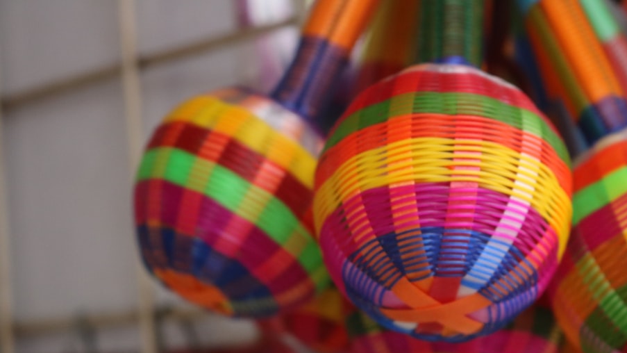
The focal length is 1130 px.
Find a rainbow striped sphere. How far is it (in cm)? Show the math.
Pixel: (443, 201)
Opposite edges: (439, 339), (445, 64)
Size in pixels = √((445 - 439)² + (339 - 64)²) = 275 px
Real size ≈ 9.1 cm
Distance from the camera = focal length · real size / size in pixels = 1130 · 9.1 / 275 = 37.4 cm
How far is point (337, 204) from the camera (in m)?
0.382
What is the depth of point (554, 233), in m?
0.381
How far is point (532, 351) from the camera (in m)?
0.451
